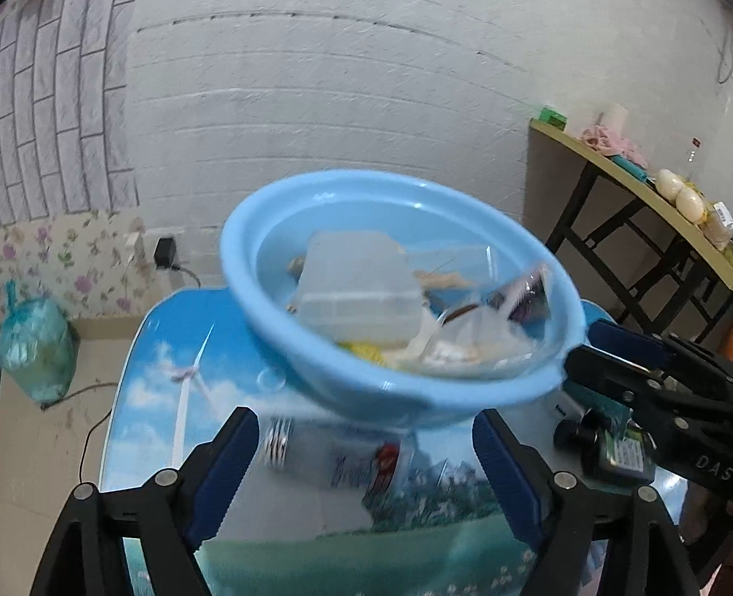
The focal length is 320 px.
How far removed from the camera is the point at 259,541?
13.3 cm

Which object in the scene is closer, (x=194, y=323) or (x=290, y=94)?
(x=194, y=323)

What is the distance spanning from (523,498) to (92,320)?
1093mm

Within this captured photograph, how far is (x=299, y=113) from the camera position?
55.0 cm

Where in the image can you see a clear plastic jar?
(331,457)

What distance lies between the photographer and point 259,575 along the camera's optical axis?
4.63 inches

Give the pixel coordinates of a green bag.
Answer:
(37,346)

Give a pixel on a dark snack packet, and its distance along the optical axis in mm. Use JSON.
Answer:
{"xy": [525, 294], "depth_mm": 185}

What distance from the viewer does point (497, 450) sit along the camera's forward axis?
0.282 ft

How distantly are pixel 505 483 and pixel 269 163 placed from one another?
0.673m

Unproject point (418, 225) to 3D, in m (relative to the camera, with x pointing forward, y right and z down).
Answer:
(0.314, 0.052, -0.073)

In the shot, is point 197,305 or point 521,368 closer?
point 521,368

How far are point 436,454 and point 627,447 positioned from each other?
7.14 inches

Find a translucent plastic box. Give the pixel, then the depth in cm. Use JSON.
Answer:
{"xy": [357, 289], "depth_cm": 15.2}

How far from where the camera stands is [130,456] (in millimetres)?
149

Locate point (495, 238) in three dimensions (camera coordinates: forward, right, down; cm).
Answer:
(28.5, 12.1, -5.8)

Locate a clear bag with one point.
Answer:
(473,341)

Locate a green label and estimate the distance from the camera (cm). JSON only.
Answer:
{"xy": [615, 446], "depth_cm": 18.7}

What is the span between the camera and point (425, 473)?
18.3 cm

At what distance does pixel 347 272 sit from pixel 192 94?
0.577m

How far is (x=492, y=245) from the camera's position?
0.939 ft

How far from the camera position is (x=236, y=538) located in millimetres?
131

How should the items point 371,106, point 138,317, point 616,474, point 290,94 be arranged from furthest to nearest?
point 138,317 → point 371,106 → point 290,94 → point 616,474
